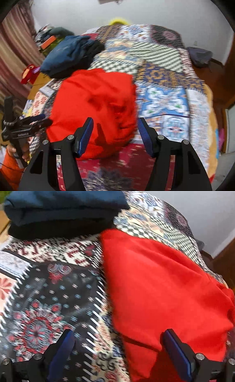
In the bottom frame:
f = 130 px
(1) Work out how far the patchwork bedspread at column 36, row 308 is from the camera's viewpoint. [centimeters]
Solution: 14.5 cm
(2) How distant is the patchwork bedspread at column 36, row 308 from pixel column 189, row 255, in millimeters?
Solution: 527 mm
